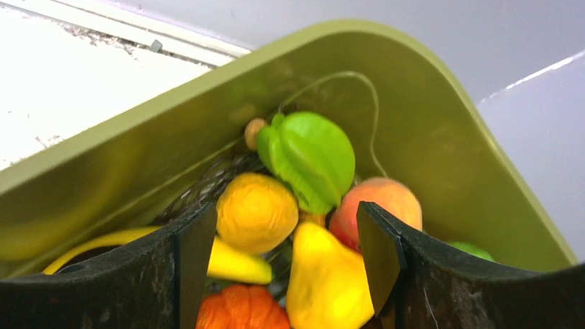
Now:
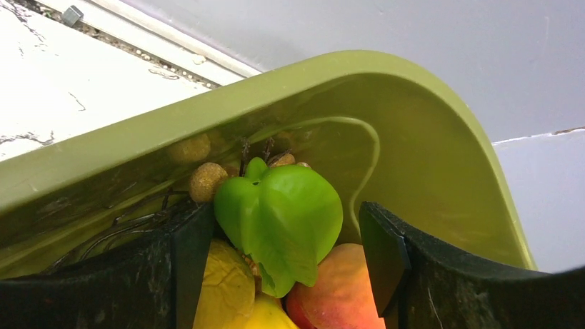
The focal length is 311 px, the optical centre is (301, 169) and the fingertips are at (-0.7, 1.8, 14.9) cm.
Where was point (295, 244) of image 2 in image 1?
[315, 169]
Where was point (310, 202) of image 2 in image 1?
[318, 135]
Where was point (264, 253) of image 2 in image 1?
[291, 177]
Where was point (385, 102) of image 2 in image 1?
[371, 56]
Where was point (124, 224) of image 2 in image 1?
[207, 179]
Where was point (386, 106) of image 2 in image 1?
[373, 60]
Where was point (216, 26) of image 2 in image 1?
[249, 32]
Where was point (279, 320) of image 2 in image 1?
[323, 236]
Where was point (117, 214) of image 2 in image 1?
[201, 170]
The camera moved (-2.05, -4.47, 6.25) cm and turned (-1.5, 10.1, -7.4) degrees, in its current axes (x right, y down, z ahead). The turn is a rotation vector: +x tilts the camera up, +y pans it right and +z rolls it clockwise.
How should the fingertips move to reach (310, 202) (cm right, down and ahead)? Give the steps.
Match in image 1: (318, 135)
Lens distortion: small
Without the rotation = (318, 135) rotated by (1.5, -10.1, 7.4) degrees = (268, 125)
Parallax in y = 125 - 202 = -77 px
Pixels from centre = 125 - 169 = -44 px
Depth = (focal length × move down - pixels from centre × move ahead) / parallax = (311 × (-4.47) - (-44) × 6.25) / (-77) = (-1390.17 - (-275)) / (-77) = -1115.17 / (-77) = 14.5 cm
Right of the camera = (x - centre x) × depth / focal length = (310 - 301) × 14.5 / 311 = 0.4 cm
Down from the camera = (y - centre y) × depth / focal length = (202 - 169) × 14.5 / 311 = 1.5 cm
Offset = (right, down, depth) - fingertips = (0.4, 1.5, 14.5) - (-0.7, 1.8, 14.9) = (1.1, -0.3, -0.4) cm
Is that point where the fingertips would close? yes
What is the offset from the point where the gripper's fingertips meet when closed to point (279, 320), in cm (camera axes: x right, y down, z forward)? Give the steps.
Match in image 1: (323, 236)
Lens distortion: small
Without the rotation = (323, 236) rotated by (1.5, -10.1, 7.4) degrees = (260, 227)
Parallax in y = 227 - 320 = -93 px
Pixels from centre = 227 - 169 = 58 px
Depth = (focal length × move down - pixels from centre × move ahead) / parallax = (311 × (-4.47) - 58 × 6.25) / (-93) = (-1390.17 - 362.5) / (-93) = -1752.67 / (-93) = 18.8 cm
Right of the camera = (x - centre x) × depth / focal length = (279 - 301) × 18.8 / 311 = -1.3 cm
Down from the camera = (y - centre y) × depth / focal length = (320 - 169) × 18.8 / 311 = 9.1 cm
Offset = (right, down, depth) - fingertips = (-1.3, 9.1, 18.8) - (-0.7, 1.8, 14.9) = (-0.6, 7.3, 3.9) cm
Is that point where the fingertips would close? no
